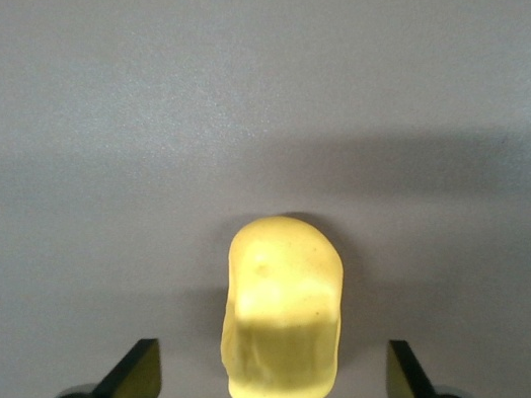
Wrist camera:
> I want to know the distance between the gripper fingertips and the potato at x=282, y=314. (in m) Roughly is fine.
0.02 m.
